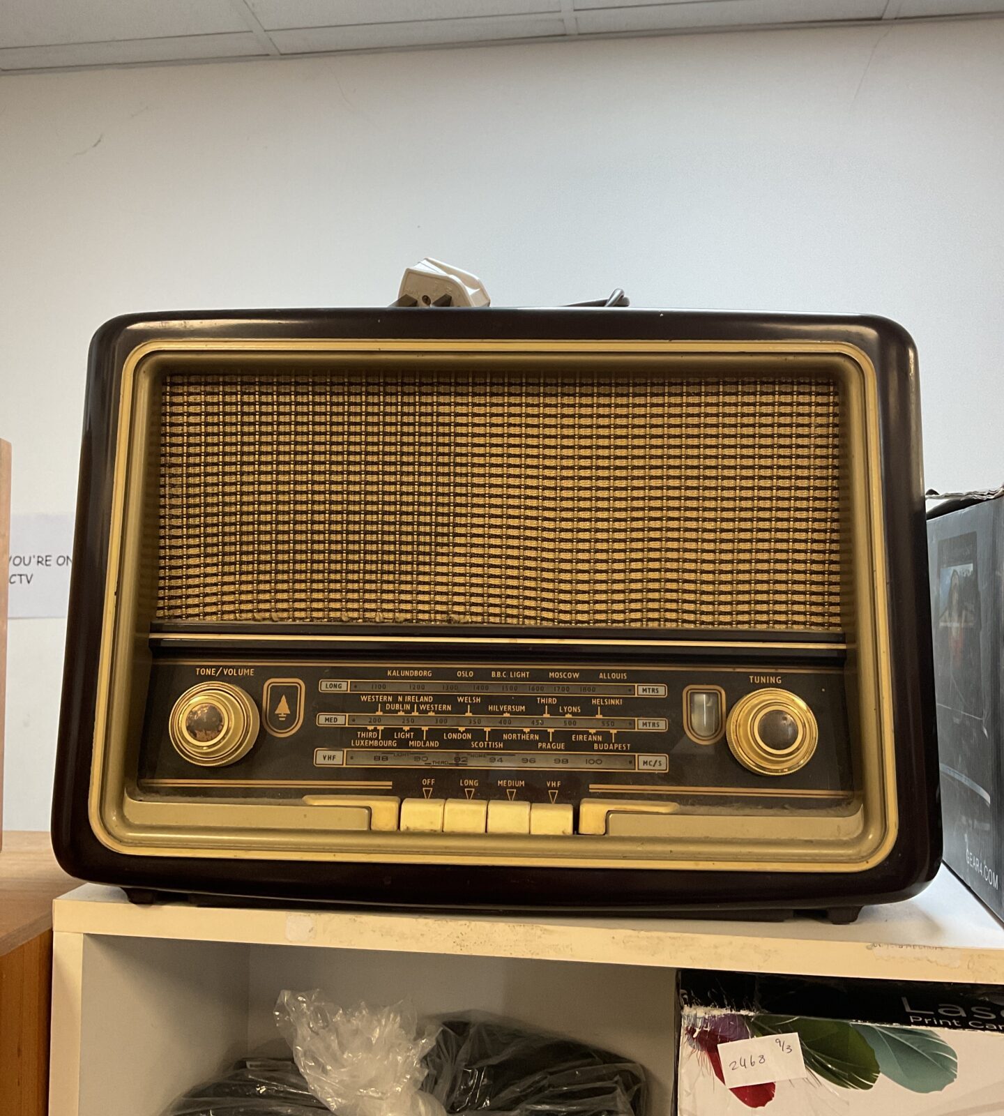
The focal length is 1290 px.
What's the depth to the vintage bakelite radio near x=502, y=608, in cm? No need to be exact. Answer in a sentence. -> In camera coordinates, the vintage bakelite radio near x=502, y=608 has a depth of 76 cm.
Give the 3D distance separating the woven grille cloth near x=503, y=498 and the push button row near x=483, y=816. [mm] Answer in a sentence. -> The actual distance between the woven grille cloth near x=503, y=498 and the push button row near x=483, y=816 is close to 185 mm.
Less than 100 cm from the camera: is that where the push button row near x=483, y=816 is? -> Yes
